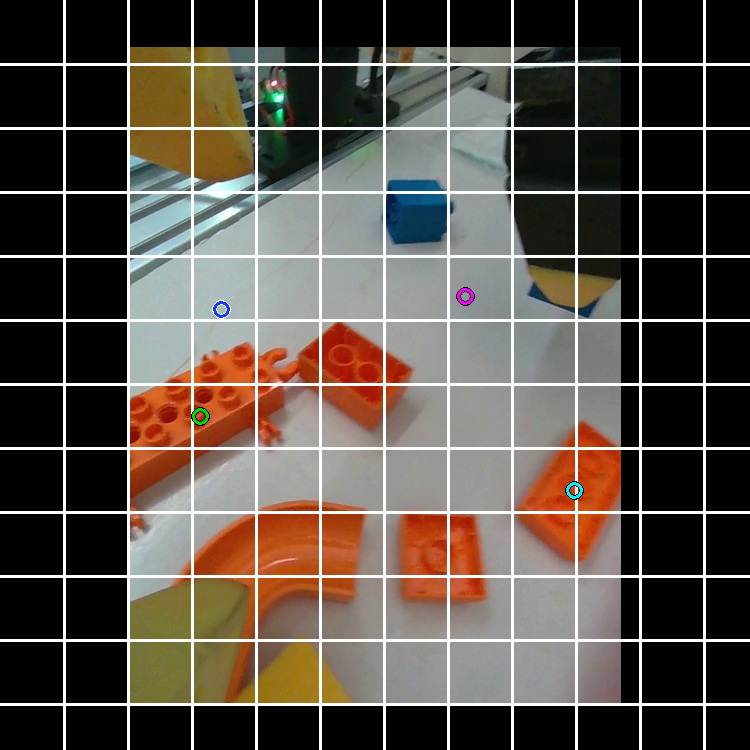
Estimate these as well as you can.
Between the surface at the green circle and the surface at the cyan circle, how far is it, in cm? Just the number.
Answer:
16.9
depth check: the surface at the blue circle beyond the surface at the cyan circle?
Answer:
yes
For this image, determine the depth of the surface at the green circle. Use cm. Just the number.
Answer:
16.7
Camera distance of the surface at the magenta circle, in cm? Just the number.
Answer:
27.0
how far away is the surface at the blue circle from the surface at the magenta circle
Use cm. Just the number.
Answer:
15.5
